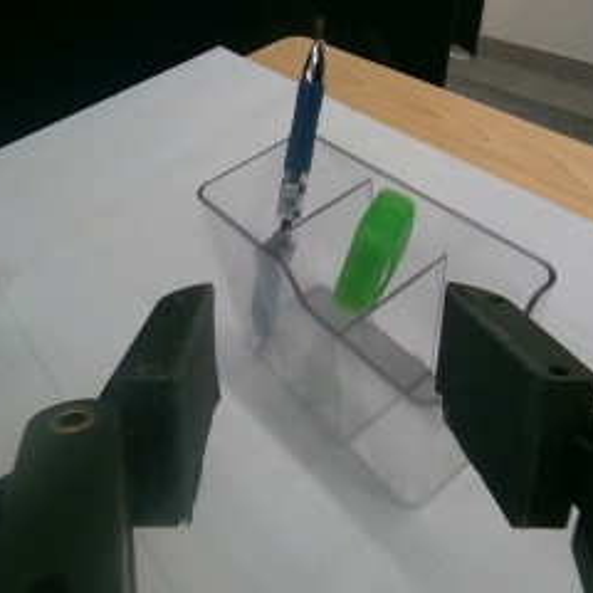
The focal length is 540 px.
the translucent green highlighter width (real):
0.018m
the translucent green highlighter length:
0.046m
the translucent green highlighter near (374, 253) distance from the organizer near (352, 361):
0.037m
